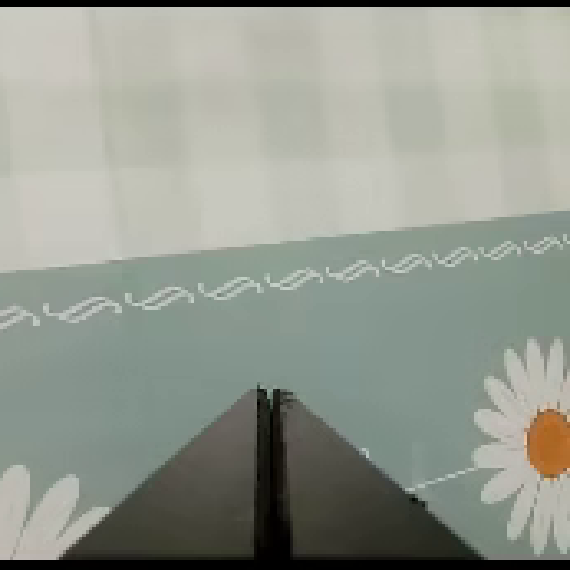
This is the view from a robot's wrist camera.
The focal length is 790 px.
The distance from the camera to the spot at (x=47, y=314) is 32.2 cm.
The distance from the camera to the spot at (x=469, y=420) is 42.9 cm.
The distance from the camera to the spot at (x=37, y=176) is 32.5 cm.
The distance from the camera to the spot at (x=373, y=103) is 41.6 cm.
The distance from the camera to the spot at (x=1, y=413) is 30.9 cm.
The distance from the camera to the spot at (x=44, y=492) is 31.4 cm.
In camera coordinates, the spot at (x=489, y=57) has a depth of 46.1 cm.
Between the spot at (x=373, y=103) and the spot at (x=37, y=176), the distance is 18.0 cm.
